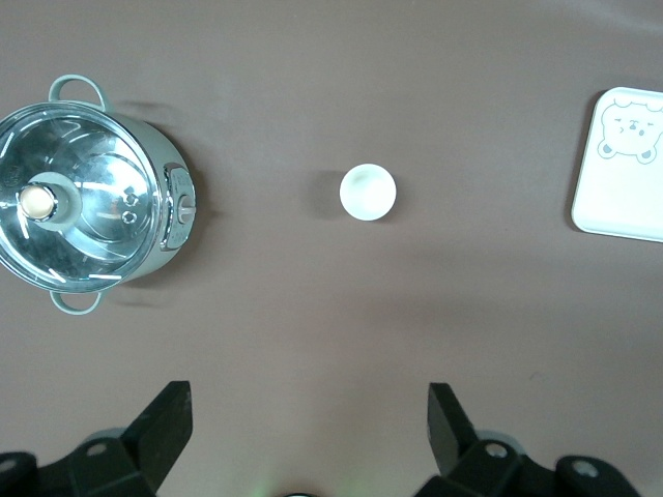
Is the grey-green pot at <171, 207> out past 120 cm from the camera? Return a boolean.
false
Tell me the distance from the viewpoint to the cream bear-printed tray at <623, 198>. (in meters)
around 0.629 m
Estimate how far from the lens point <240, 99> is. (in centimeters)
around 61.3 cm
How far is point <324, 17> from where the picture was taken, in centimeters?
around 59.5 cm
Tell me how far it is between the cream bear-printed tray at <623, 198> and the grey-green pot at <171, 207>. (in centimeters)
around 67.9 cm
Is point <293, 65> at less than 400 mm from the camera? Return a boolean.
false
